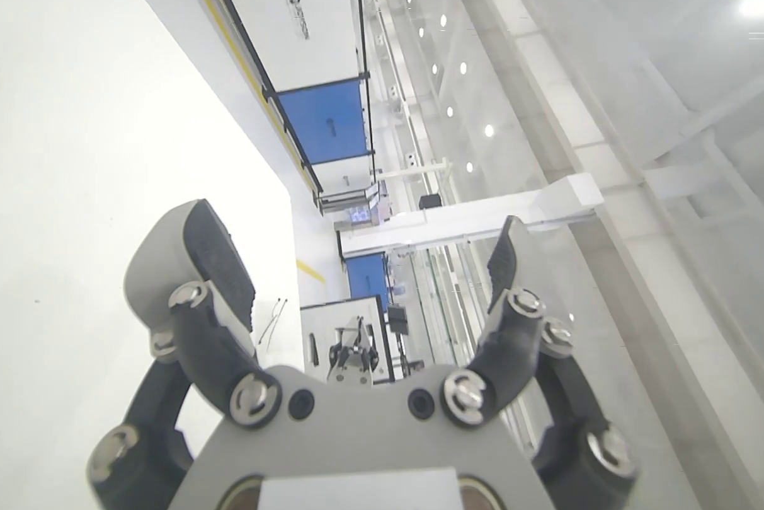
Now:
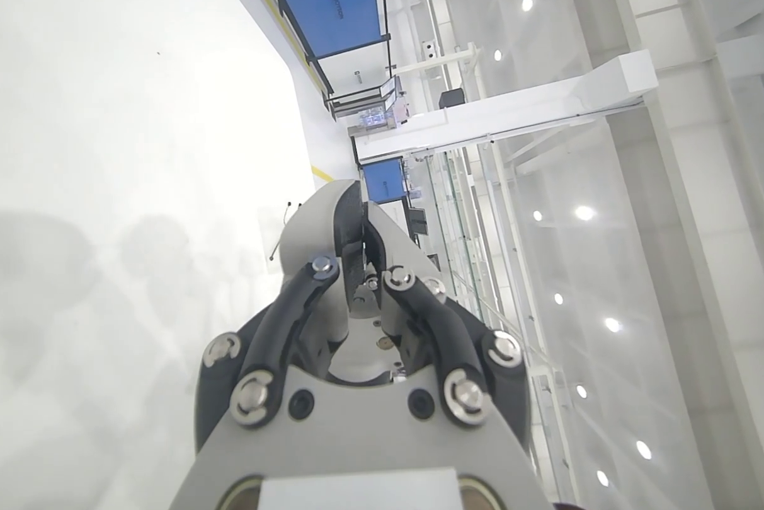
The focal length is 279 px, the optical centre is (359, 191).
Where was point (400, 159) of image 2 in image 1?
[382, 255]
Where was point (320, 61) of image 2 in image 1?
[314, 166]
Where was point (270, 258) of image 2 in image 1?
[259, 342]
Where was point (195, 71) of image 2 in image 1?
[229, 207]
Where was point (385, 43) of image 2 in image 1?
[370, 156]
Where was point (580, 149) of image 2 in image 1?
[551, 253]
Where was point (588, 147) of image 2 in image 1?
[558, 253]
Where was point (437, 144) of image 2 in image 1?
[418, 242]
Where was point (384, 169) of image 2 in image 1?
[367, 264]
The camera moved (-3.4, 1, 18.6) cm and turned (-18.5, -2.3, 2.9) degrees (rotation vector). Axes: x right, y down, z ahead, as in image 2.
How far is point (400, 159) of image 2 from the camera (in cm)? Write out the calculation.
Same point in image 1: (382, 255)
Lens distortion: small
Without the rotation = (382, 255) rotated by (18.5, 2.3, -2.9) degrees = (394, 162)
Disparity in x = 394 - 400 = -6 px, too small to triangulate
Depth ≈ 371.9 cm
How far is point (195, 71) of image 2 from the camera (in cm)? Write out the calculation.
Same point in image 1: (229, 207)
Lens distortion: small
Without the rotation = (229, 207) rotated by (18.5, 2.3, -2.9) degrees = (237, 122)
Disparity in y = 122 - 71 = 51 px
Pixels from centre = 122 - 191 = -69 px
Depth = (focal length * move down - pixels from centre * move ahead) / disparity = (279 * 1 - (-69) * 18.6) / 51 = (279 - (-1283.4)) / 51 = 1562.4 / 51 = 30.6 cm
